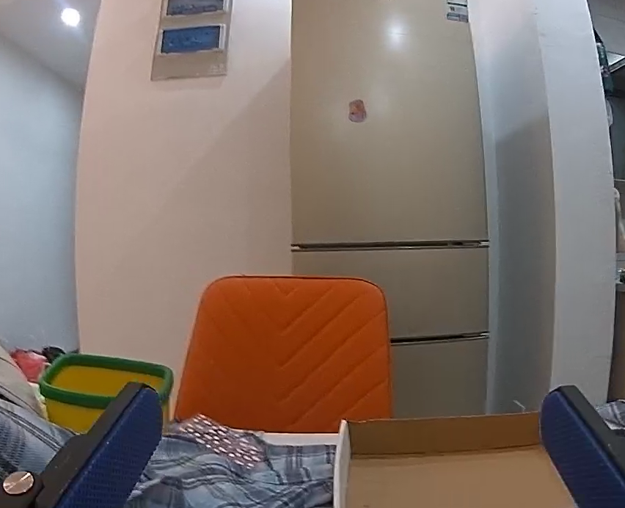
What's the depth to the point at <450, 187>? Report lengths in centimetres.
Answer:
113.0
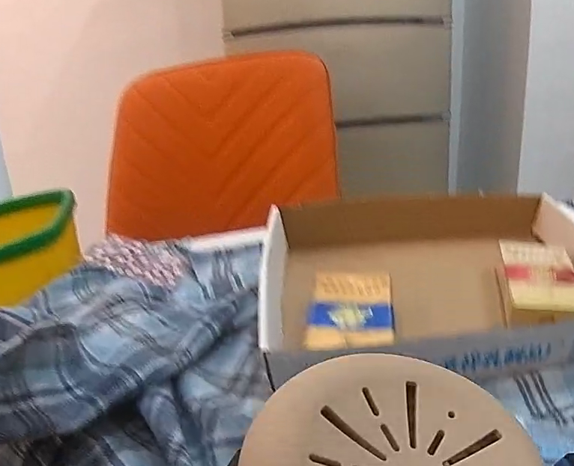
What's the depth to the point at <372, 419>? Report lengths in centimetres.
Answer:
10.3
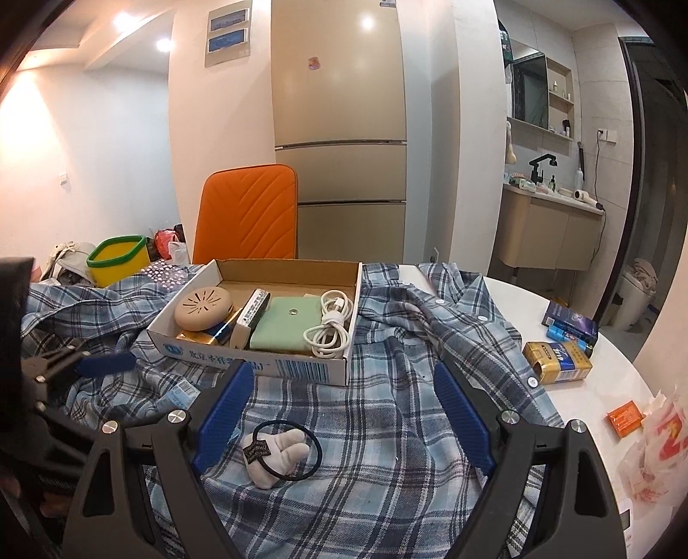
What's the depth to the point at <434, 339>? Report lengths in centimetres.
Answer:
26.6
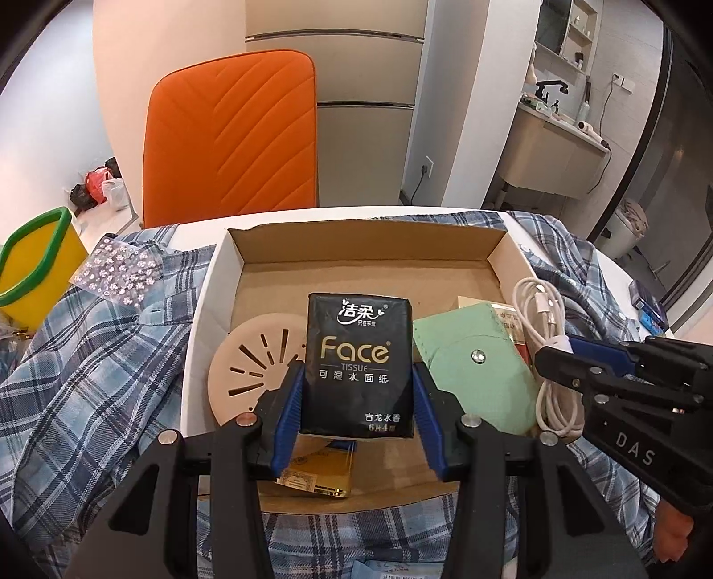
What's the depth to the point at <284, 127>? Report lengths in centimetres.
Answer:
34.4
